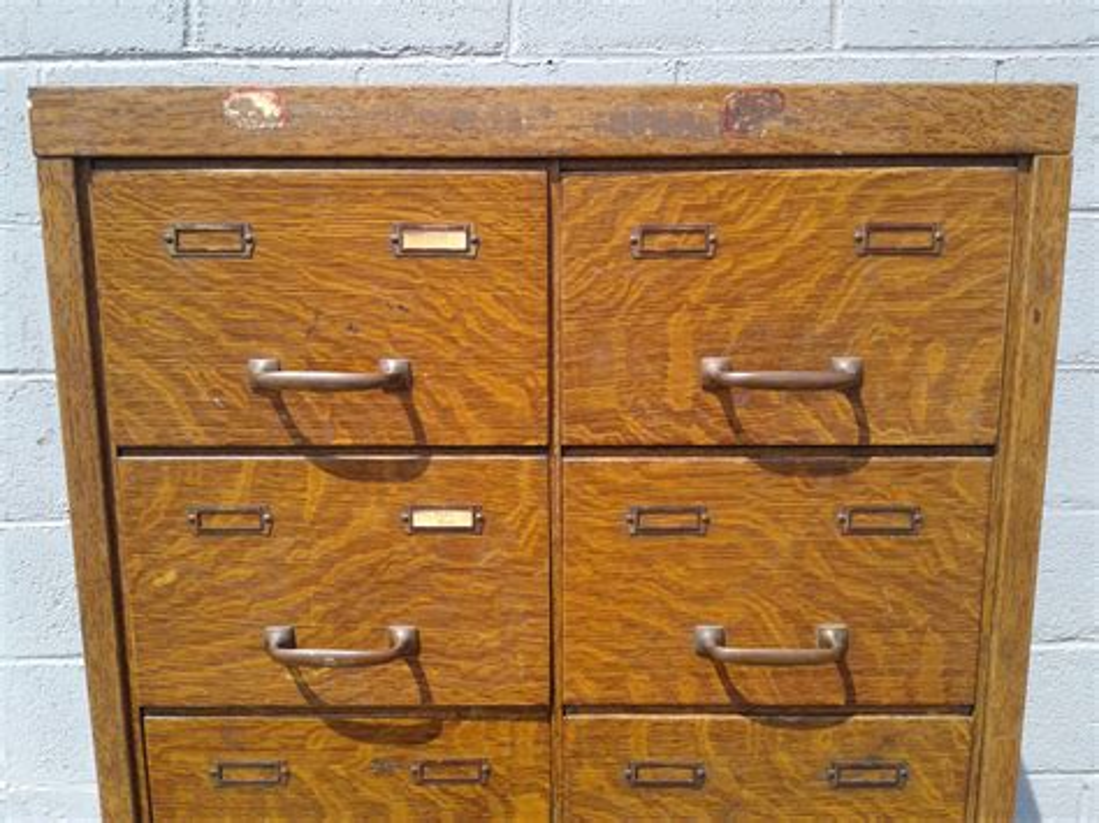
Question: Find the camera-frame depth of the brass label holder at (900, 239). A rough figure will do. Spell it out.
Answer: ninety-four centimetres

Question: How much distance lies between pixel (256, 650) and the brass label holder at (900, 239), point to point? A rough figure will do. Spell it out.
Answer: sixty centimetres

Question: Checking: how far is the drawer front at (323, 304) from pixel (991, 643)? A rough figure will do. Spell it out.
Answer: fifty-nine centimetres

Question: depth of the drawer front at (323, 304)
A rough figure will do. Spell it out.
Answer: ninety-five centimetres

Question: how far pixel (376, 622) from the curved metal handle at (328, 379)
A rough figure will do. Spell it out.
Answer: twenty centimetres

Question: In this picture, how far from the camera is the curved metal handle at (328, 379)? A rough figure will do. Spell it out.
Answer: ninety-four centimetres

